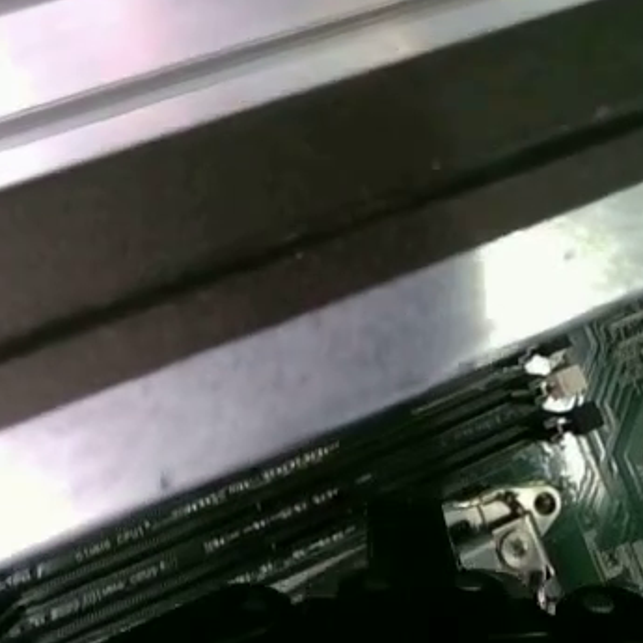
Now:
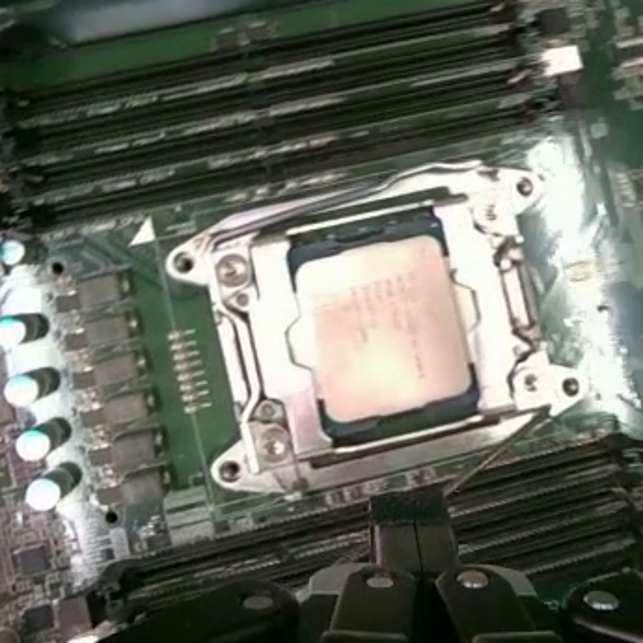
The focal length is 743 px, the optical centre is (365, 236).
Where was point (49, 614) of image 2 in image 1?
out of view
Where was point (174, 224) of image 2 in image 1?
hidden
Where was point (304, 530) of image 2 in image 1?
out of view
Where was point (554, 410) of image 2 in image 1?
out of view
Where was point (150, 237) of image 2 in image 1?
out of view
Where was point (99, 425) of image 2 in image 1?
out of view
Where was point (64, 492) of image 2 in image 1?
out of view
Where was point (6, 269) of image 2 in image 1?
out of view
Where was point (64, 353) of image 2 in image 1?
out of view
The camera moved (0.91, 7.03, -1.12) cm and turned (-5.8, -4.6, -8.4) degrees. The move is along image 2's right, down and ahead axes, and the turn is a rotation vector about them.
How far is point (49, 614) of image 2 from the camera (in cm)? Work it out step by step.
Same point in image 1: out of view, so can't triangulate
Depth ≈ 18.6 cm
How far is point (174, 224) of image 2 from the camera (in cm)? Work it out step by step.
Same point in image 1: hidden, so can't triangulate
Depth ≈ 19.6 cm
